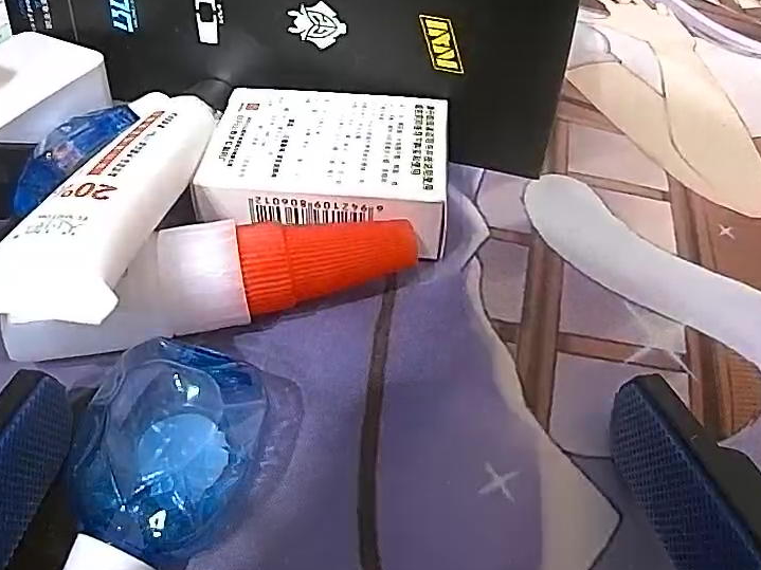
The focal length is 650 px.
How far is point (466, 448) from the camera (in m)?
0.111
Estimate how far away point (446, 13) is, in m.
0.150
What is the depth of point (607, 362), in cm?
12.5
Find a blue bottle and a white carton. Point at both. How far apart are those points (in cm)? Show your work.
Blue bottle: pixel (65, 153), depth ~ 14.4 cm
White carton: pixel (337, 153), depth ~ 14.6 cm
Offset in the image plane ~ 6.5 cm
Depth offset = 14.6 - 14.4 = 0.2 cm
Straight-line distance = sqrt(offset in the image plane**2 + depth offset**2) = sqrt(6.5**2 + 0.2**2) = 6.5 cm
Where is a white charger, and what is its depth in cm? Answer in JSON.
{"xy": [7, 93], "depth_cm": 16.0}
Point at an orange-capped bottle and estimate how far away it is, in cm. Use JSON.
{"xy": [314, 268], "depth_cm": 12.7}
